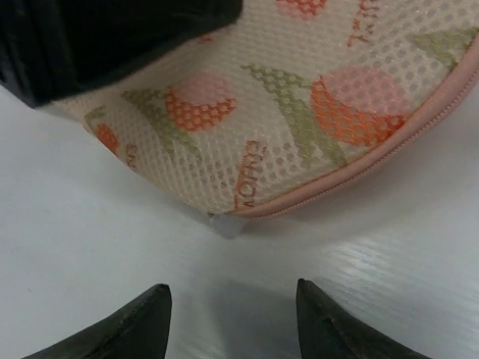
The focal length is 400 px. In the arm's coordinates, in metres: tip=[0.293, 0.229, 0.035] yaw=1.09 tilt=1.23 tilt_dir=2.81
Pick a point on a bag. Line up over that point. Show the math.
Bag: pixel (275, 109)
Where the gripper would land: (244, 297)
Error right in the image ≈ 0.030 m
Error up in the image ≈ 0.048 m
Image right, in the arm's axes = (cos(yaw), sin(yaw)) = (cos(1.09), sin(1.09)) = (0.462, 0.887)
Image up, in the arm's axes = (-sin(yaw), cos(yaw)) = (-0.887, 0.462)
Move = error right × image right + error up × image up = 0.030 × (0.462, 0.887) + 0.048 × (-0.887, 0.462) = (-0.029, 0.049) m
Target = tip + move = (0.293, 0.229) + (-0.029, 0.049) = (0.264, 0.278) m
Length of the move = √((-0.029)² + 0.049²) = 0.057 m
Lined up before the move (within 0.02 m)? 0.057 ≥ 0.02, so no
